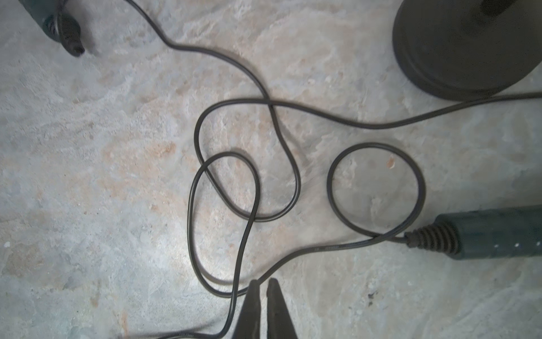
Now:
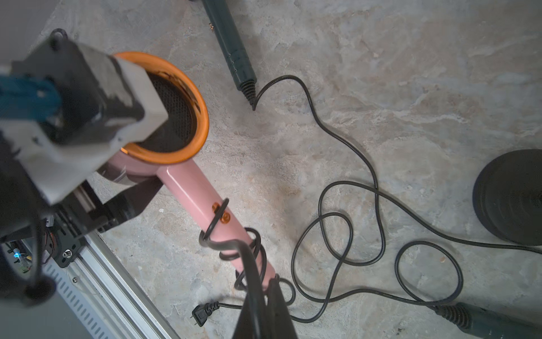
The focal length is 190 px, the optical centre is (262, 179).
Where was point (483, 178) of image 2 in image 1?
[399, 25]
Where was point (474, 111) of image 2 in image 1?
out of view
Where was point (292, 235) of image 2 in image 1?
[181, 210]
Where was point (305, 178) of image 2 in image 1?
[175, 124]
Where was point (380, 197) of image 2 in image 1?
[278, 109]
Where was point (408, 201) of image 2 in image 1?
[316, 100]
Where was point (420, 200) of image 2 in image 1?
[331, 93]
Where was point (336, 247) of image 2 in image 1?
[243, 204]
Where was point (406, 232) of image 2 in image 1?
[328, 144]
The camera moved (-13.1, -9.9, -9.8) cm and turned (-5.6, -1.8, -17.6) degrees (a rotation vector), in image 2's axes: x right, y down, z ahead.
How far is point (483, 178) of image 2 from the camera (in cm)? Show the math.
In image 1: (399, 25)
Lens distortion: small, but non-square pixels can throw off triangulation
Estimated depth ≈ 25.2 cm
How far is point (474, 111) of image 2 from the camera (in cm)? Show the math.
In image 1: out of view, so can't triangulate
Estimated depth ≈ 26.0 cm
